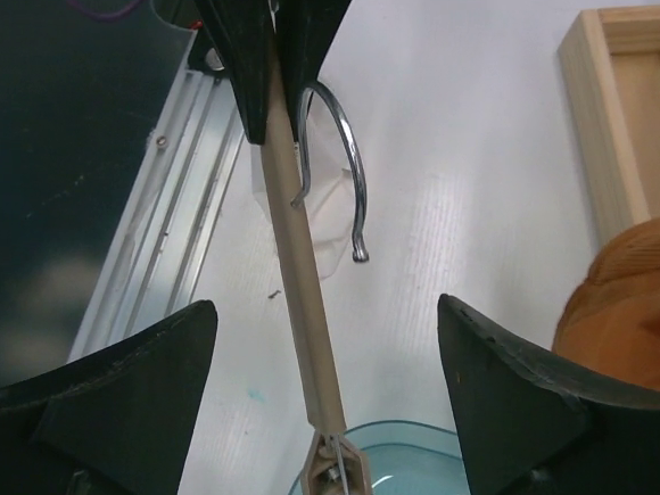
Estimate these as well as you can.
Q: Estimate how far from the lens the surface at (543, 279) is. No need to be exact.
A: About 39 cm
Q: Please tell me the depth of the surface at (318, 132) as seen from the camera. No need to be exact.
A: About 44 cm
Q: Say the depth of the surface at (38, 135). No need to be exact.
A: About 45 cm
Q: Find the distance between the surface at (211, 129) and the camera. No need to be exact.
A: About 45 cm
